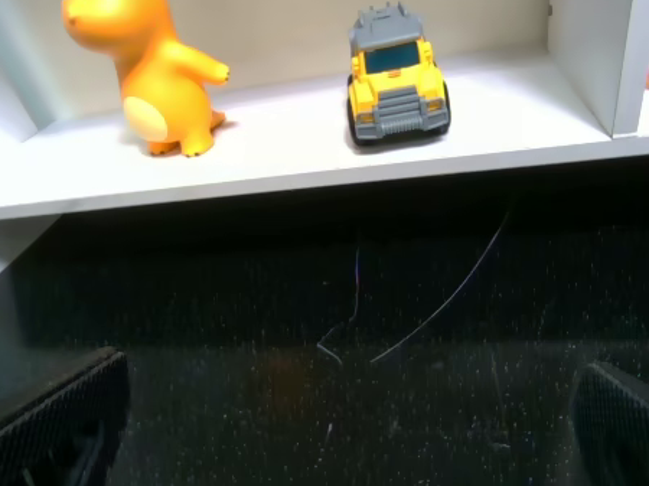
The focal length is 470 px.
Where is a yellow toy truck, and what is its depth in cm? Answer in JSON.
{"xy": [397, 87], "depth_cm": 27.4}
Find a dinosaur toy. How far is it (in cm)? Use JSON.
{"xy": [117, 22], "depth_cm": 29.2}
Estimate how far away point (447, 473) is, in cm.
21.9
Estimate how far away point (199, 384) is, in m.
0.295
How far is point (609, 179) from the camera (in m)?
0.378
